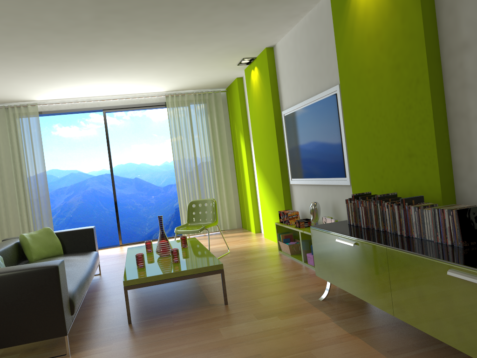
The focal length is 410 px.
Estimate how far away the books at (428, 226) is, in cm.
236.3
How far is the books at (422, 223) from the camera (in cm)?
245.1
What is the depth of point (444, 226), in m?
2.28
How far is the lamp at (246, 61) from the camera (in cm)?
593.0
